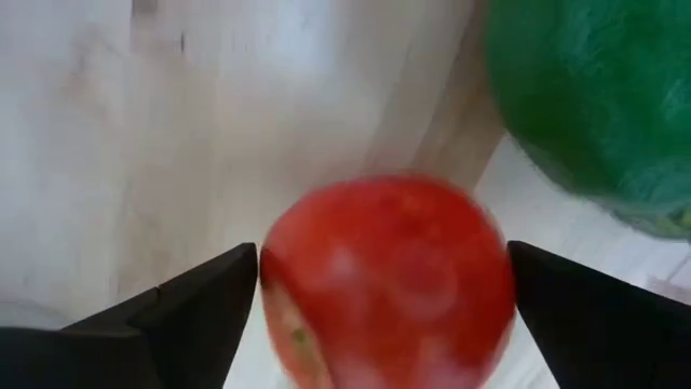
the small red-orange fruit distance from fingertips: 0.028 m
